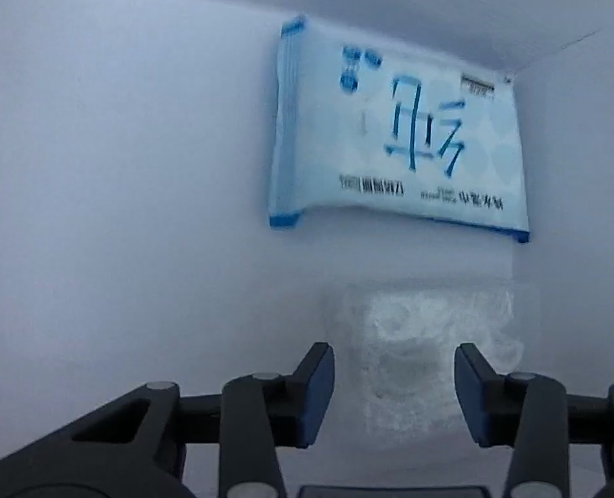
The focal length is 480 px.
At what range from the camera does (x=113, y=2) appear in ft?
0.561

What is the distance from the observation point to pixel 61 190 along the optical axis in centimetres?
16.1

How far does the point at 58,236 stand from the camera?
0.160 meters

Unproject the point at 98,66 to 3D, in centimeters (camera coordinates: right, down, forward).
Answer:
(-8.4, -7.0, 16.8)

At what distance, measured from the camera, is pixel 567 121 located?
0.638 feet

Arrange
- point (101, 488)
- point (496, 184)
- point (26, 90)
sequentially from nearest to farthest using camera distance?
point (101, 488), point (26, 90), point (496, 184)

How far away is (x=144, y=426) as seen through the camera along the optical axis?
0.081 metres

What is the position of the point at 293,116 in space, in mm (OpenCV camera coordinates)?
(-6, -48, 173)

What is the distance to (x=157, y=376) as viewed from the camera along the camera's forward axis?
0.168 metres

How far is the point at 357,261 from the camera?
0.194 metres

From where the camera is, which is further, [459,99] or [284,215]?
[459,99]

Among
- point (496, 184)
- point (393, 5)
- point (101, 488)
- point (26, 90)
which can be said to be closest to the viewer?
point (101, 488)

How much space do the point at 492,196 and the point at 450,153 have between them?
2.8cm

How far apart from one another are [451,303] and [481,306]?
1.5cm

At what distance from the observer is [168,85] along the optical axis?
0.581ft

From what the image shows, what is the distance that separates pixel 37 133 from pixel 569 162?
0.733 feet

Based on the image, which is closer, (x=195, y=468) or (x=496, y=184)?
(x=195, y=468)

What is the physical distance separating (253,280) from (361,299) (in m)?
0.044

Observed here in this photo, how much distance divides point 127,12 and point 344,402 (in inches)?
7.17

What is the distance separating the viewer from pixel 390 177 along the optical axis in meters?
0.180

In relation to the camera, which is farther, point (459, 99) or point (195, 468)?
point (459, 99)

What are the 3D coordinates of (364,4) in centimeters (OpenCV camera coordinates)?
(2.1, -10.2, 18.4)

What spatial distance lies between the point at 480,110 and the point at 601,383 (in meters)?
0.132
